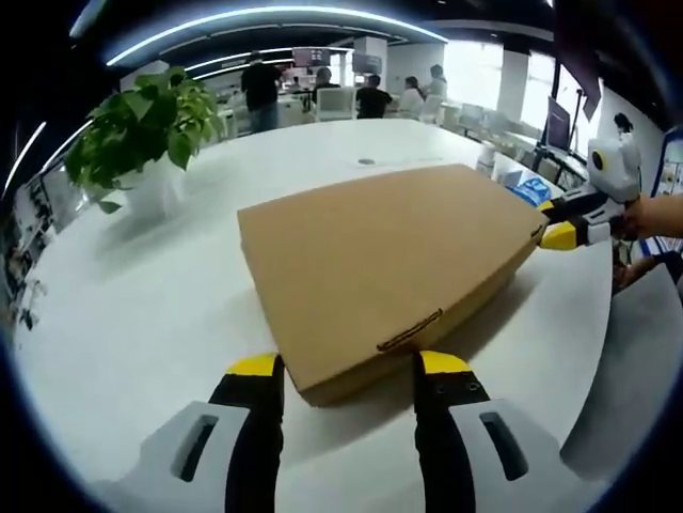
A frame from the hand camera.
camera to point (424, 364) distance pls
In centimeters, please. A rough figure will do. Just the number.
9
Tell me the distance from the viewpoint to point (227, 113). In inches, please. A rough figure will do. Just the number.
89
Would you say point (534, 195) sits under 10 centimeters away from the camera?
Nope.
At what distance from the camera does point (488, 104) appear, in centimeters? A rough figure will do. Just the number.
338
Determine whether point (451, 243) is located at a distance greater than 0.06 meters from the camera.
Yep.
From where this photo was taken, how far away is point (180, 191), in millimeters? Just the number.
372
